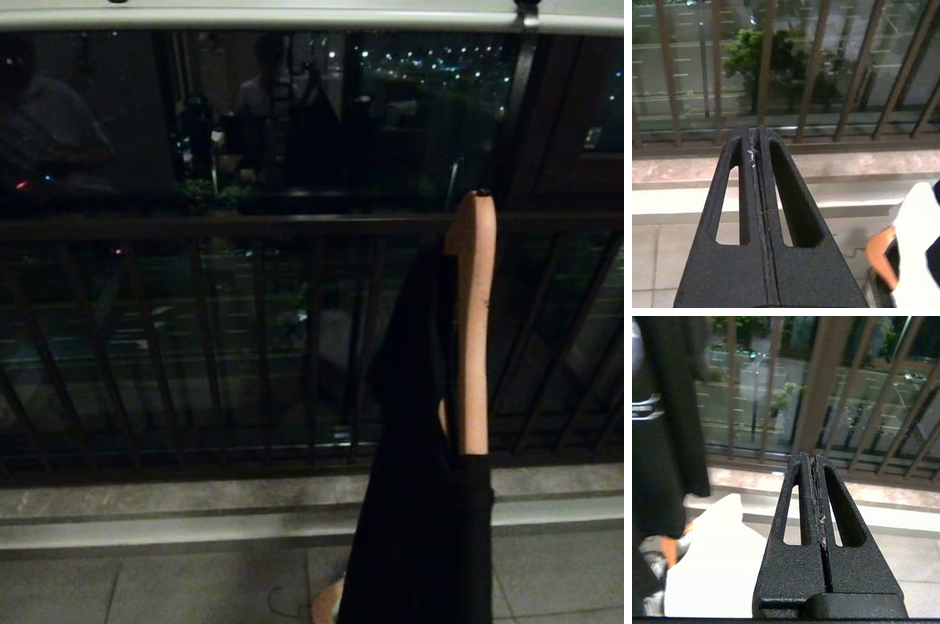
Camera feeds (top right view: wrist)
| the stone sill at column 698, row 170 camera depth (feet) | 4 |
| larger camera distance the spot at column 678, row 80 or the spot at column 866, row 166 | spot at column 866, row 166 |
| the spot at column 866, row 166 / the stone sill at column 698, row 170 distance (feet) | 2 |
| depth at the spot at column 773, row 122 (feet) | 4 |
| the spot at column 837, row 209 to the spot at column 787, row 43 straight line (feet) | 2 |
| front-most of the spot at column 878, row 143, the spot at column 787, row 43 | spot at column 787, row 43 |
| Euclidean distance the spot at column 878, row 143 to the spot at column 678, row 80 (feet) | 2 |
